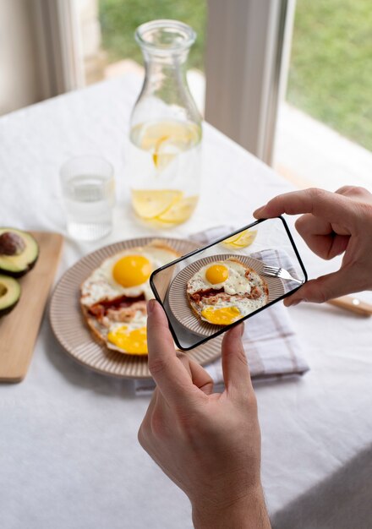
Prompt: I'd like to know the width of the smartphone at (227, 280).
Response: I'd say 8.4 centimeters.

Prompt: How wide should I open the fingers to get around the glass carafe at (164, 128)?
Response: Probably around 9.2 centimeters.

Prompt: Grasp planning: width of the napkin at (259, 331)?
Response: Somewhere near 19.1 centimeters.

Prompt: i need the depth for the glass carafe at (164, 128)
Response: 134.1 centimeters from the camera.

Prompt: how long the glass carafe at (164, 128) in real life
Response: Probably 27.3 centimeters.

Prompt: So how far is the smartphone at (227, 280) from the fluted ceramic plate at (81, 332)?
Response: It's about 23.6 centimeters.

